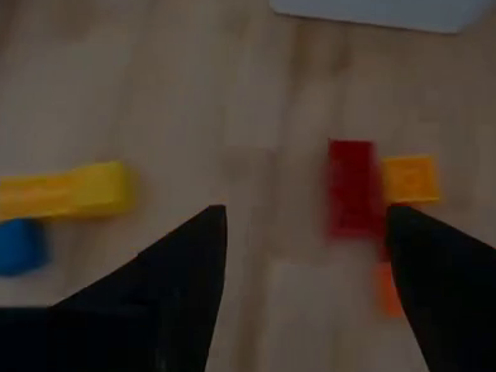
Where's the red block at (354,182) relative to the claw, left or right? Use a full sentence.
Relative to the gripper, the red block at (354,182) is on the right.

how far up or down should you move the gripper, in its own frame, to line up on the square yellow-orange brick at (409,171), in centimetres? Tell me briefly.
It's 4.9 centimetres down in the gripper's frame.

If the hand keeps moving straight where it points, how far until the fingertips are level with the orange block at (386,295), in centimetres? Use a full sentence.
The axial distance from the jaws to the orange block at (386,295) is 11.2 centimetres.

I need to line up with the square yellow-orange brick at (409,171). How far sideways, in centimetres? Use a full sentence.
Laterally, the square yellow-orange brick at (409,171) lies away from the gripper tips by 8.1 centimetres to the right.

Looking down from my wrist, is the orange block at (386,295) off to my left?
No.

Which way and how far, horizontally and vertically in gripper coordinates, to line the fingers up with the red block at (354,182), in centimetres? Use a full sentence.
It's 4.4 centimetres to the right and 5.5 centimetres down in the gripper's frame.

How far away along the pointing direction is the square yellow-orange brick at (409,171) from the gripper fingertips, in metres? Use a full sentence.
Along the gripper's pointing direction, the square yellow-orange brick at (409,171) lies ahead of the fingertips by 0.158 metres.

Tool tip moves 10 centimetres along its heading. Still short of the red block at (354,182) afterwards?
Yes.

